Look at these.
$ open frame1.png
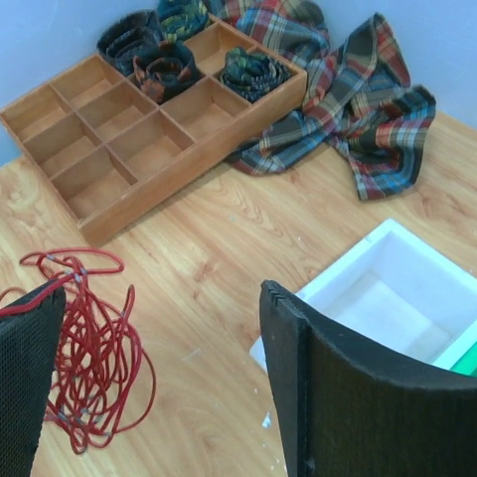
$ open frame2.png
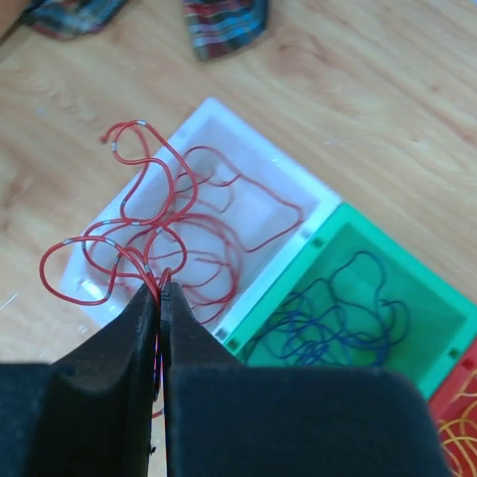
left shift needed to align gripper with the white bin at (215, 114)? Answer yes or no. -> No
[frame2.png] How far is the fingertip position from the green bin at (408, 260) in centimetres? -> 20.9 centimeters
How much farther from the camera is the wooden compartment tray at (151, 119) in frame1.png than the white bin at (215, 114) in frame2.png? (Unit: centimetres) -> 24.6 centimeters
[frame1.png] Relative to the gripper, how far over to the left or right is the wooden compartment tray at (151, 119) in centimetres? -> 3.2 centimeters left
